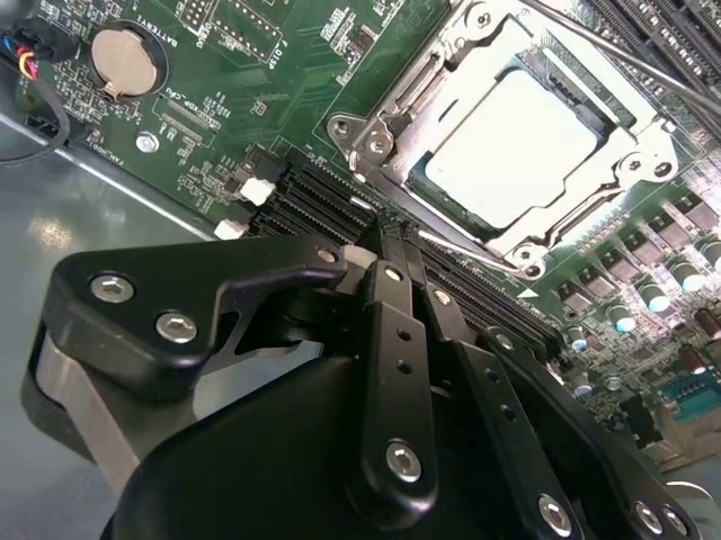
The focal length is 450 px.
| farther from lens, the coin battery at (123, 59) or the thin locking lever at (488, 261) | the thin locking lever |
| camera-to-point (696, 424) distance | 20 centimeters |
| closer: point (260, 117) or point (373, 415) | point (373, 415) |
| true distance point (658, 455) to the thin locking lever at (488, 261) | 13 centimeters |
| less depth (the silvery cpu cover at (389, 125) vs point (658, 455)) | the silvery cpu cover at (389, 125) |
